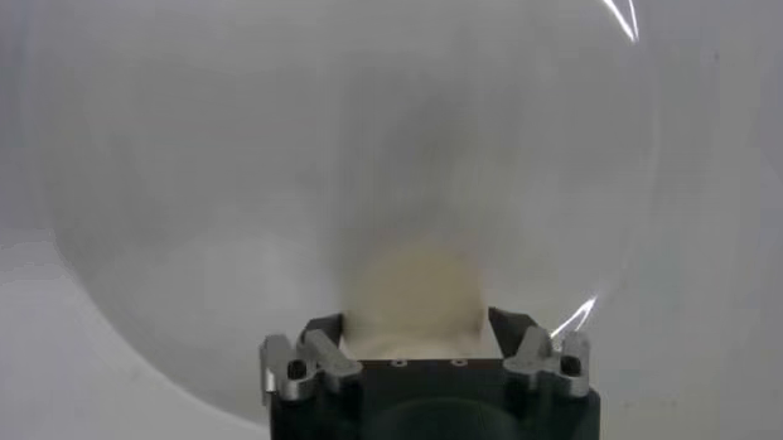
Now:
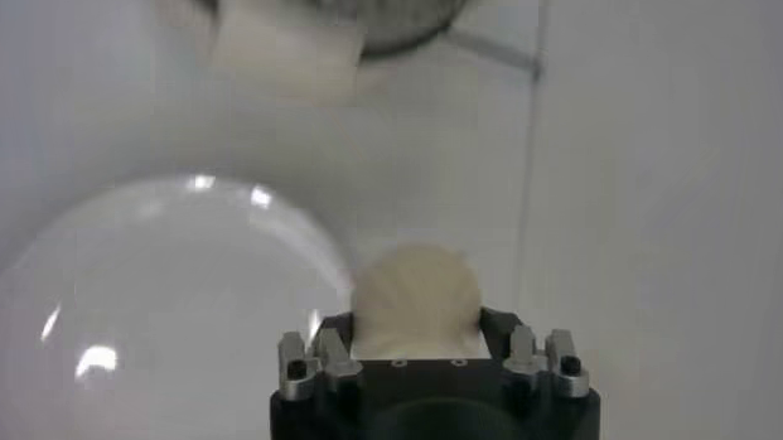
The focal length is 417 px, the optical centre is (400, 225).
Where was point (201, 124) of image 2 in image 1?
out of view
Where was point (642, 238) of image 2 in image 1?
out of view
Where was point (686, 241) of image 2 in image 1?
out of view
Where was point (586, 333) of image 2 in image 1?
out of view
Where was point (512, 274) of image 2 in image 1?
out of view
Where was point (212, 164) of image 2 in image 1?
out of view
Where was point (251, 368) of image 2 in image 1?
[469, 204]
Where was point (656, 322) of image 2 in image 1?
out of view
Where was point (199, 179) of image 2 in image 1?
out of view
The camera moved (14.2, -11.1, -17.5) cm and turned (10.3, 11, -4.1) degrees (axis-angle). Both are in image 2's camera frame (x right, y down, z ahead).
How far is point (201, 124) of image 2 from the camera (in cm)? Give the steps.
Match in image 1: out of view, so can't triangulate
Depth: about 40.0 cm
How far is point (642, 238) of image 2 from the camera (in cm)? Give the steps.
Match in image 1: out of view, so can't triangulate
Depth: about 41.4 cm
